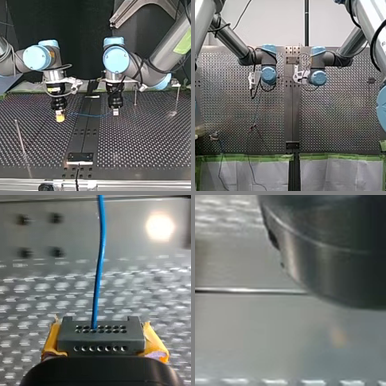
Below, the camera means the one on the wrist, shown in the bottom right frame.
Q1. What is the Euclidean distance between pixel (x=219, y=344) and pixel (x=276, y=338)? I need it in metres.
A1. 0.031 m.

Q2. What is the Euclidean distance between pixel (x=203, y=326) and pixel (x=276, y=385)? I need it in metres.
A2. 0.062 m.

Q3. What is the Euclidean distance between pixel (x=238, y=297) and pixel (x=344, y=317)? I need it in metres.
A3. 0.065 m.

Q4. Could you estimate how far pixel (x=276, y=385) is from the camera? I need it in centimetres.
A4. 28.4 cm.

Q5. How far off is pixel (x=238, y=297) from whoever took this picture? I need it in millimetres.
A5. 336 mm.

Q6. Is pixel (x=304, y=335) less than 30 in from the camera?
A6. Yes.

